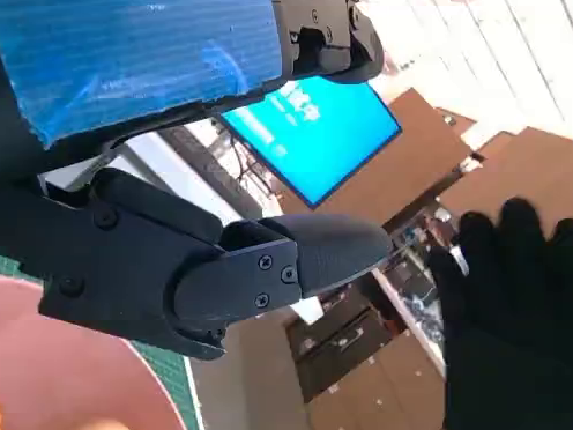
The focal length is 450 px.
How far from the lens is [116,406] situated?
11.80 inches

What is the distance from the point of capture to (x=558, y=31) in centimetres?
328.2

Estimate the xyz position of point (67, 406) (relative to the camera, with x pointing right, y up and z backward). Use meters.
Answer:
(-0.142, -0.124, -0.294)

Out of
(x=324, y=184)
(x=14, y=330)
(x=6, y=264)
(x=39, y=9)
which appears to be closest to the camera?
(x=39, y=9)

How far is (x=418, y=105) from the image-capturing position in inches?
158.05

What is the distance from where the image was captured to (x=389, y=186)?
12.323 ft

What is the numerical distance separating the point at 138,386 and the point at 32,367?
65 millimetres

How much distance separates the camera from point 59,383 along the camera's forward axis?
0.957 feet

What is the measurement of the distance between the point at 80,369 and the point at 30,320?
0.05 meters

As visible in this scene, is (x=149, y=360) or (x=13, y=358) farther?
(x=149, y=360)

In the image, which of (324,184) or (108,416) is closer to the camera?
(108,416)

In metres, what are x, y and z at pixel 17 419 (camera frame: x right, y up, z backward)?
(-0.165, -0.126, -0.280)

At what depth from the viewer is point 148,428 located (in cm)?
29.5

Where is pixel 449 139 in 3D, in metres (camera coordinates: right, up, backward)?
(1.397, 0.647, -3.839)

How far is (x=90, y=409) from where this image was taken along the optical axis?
0.975 feet

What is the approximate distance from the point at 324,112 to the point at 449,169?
284.2 centimetres

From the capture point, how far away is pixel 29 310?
0.870 ft

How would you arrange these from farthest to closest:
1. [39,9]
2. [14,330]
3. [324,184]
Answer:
[324,184]
[14,330]
[39,9]

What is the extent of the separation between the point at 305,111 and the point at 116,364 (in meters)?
0.95

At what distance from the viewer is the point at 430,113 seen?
3.96 metres

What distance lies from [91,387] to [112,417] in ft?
0.08

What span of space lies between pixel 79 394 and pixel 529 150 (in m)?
3.50

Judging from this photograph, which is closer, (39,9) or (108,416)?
(39,9)
